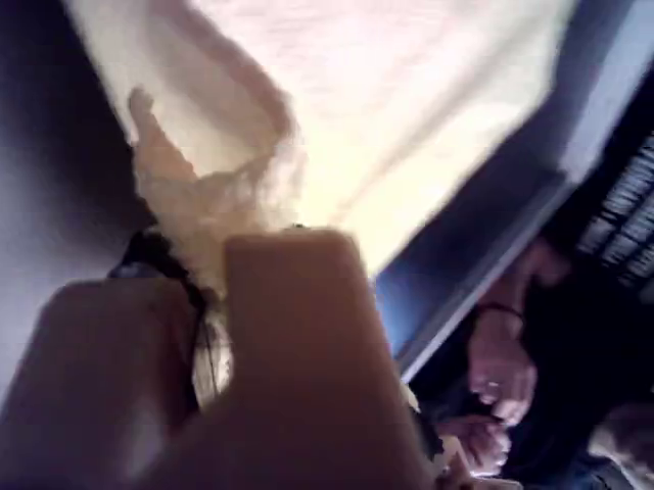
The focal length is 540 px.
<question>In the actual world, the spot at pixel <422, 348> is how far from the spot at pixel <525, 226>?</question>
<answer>7.8 in.</answer>
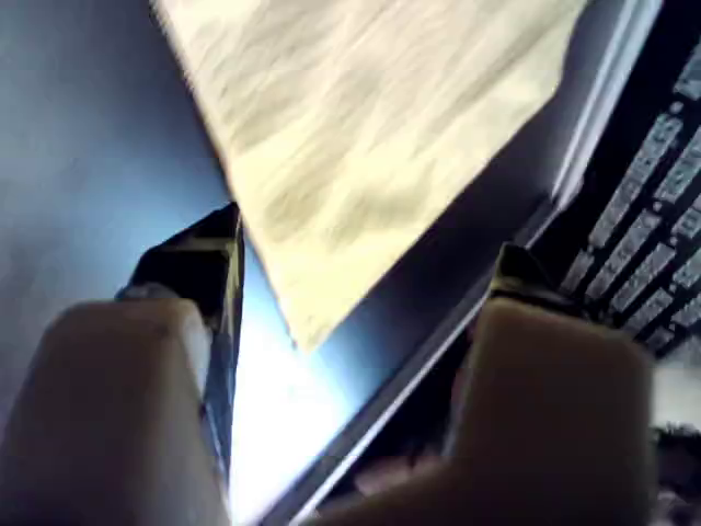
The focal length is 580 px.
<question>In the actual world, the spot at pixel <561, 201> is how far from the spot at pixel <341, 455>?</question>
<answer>17.0 in.</answer>
